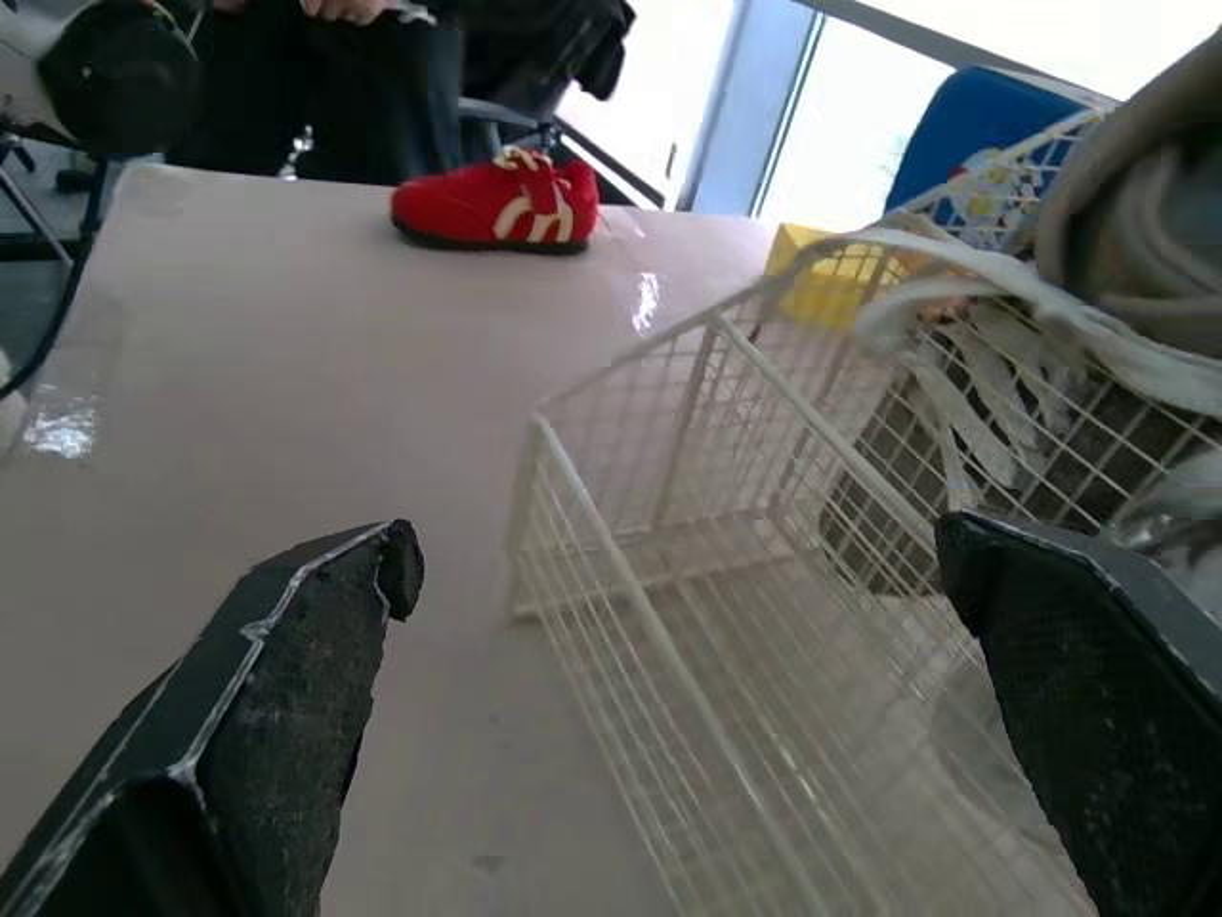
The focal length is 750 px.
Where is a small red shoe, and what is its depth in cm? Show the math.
Pixel: (516, 201)
Edge pixels: (394, 194), (596, 203)
Size in pixels = √((596 − 394)² + (203 − 194)²) = 202 px
True size ≈ 15.7 cm
Depth = focal length × true size / size in pixels = 750 × 15.7 / 202 = 58.3 cm
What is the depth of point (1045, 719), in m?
0.08
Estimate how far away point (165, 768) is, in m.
0.06
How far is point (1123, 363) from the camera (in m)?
0.21
